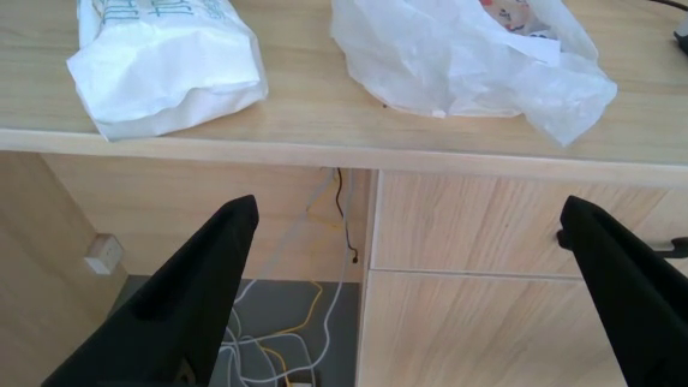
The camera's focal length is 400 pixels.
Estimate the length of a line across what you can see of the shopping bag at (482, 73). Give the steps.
Real size ~ 19.1 cm
Edges: (348, 73), (604, 73)
Apparent size = 604 - 348 = 256 px
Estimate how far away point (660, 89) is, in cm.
35.4
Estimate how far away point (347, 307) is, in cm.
124.9
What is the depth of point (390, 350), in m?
0.520
